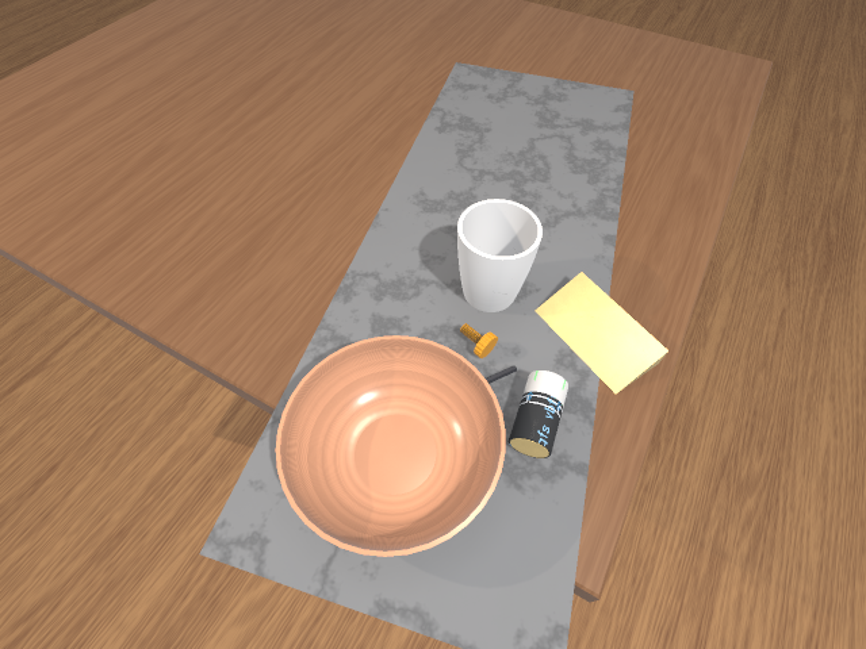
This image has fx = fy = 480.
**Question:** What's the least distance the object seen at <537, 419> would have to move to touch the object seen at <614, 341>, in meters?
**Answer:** 0.041

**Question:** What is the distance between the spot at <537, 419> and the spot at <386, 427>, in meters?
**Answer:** 0.120

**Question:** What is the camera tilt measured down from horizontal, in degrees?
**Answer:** 56

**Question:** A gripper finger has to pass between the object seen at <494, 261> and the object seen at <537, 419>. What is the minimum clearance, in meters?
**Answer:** 0.075

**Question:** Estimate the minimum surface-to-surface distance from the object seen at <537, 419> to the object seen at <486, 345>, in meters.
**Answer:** 0.042

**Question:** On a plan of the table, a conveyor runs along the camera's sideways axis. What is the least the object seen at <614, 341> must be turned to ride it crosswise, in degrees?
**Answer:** 34

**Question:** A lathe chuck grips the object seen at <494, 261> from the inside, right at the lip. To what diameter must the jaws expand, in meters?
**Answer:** 0.063

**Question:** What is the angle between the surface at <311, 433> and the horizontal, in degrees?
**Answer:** 47

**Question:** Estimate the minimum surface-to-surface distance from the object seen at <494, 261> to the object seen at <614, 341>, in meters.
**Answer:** 0.022

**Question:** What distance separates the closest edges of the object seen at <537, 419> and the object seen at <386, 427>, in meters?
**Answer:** 0.016

